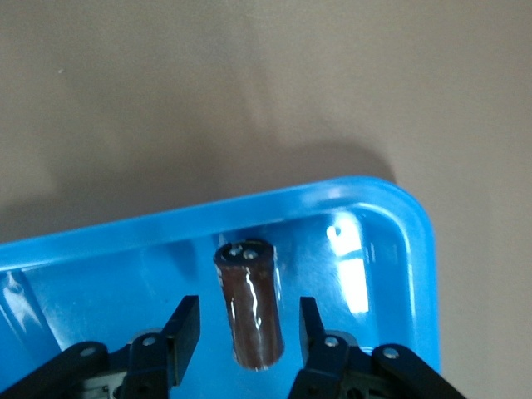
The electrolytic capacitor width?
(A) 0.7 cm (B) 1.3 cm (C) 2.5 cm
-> C
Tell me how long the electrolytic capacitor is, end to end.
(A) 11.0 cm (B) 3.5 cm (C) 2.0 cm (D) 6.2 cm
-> D
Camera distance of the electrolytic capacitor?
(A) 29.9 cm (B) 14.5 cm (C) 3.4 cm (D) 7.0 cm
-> B
